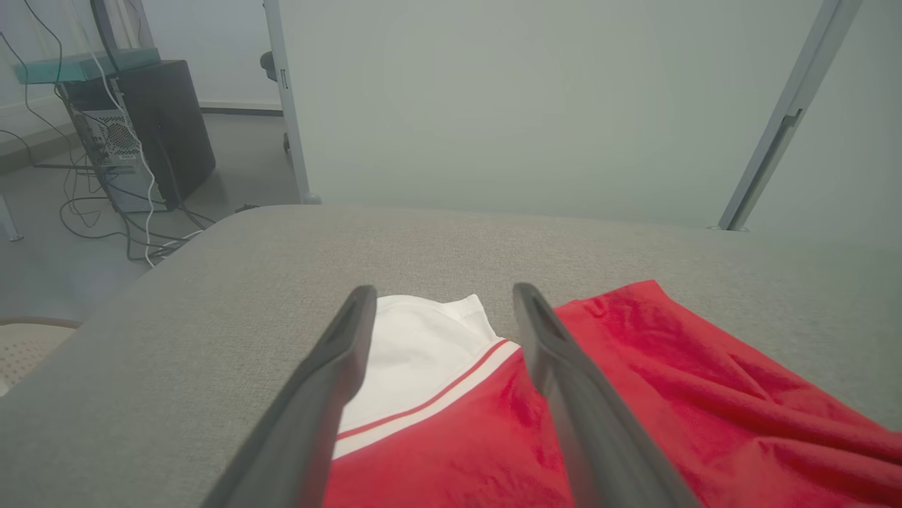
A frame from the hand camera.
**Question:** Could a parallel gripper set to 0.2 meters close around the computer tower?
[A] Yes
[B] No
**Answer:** B

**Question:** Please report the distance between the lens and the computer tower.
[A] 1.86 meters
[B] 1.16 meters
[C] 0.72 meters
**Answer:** B

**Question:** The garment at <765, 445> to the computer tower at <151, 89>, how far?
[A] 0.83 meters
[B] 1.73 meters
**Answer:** B

